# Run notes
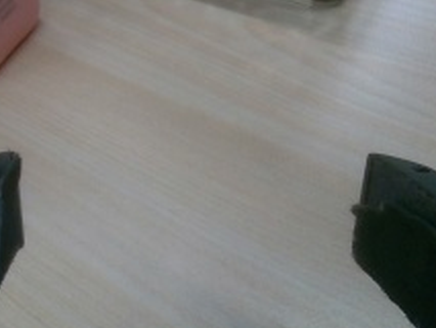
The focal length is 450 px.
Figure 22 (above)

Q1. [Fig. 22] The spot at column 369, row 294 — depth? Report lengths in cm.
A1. 15.4

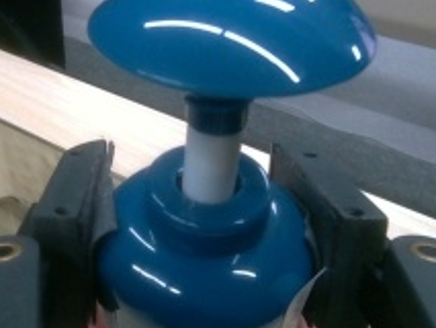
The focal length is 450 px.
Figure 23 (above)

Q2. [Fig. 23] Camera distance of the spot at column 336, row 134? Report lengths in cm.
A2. 166.9

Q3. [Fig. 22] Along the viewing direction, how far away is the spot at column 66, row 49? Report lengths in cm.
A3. 22.0

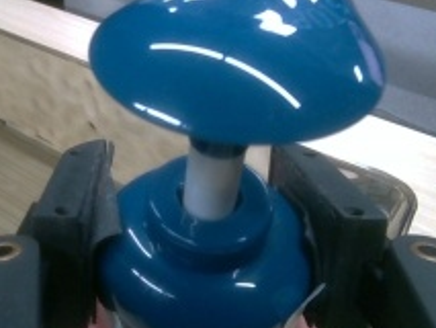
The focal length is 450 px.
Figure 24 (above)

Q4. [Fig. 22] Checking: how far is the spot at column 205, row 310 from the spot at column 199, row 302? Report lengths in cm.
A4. 0.3

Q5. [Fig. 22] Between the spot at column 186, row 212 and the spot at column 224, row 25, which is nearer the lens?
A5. spot at column 186, row 212

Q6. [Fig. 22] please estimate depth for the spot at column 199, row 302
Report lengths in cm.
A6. 14.9

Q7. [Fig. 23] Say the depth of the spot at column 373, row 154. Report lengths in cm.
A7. 159.5

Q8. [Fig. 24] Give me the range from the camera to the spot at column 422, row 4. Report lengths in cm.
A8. 140.0

